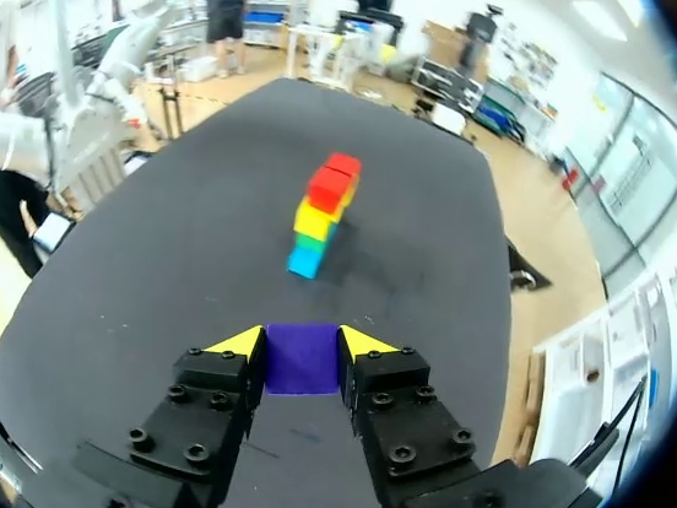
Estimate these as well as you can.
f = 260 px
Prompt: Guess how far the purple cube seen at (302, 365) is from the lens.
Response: ~0.10m

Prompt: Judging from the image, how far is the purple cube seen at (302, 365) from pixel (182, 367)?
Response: ~0.05m

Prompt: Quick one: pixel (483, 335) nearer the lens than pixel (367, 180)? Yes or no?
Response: yes

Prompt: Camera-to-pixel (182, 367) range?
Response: ~0.07m

